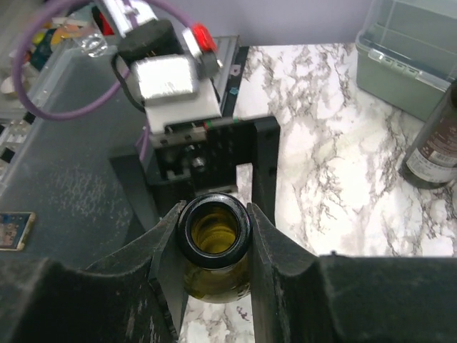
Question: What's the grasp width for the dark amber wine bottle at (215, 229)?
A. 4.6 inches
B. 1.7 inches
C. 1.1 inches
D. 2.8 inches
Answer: C

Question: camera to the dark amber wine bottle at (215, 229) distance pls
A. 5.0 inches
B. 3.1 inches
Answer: A

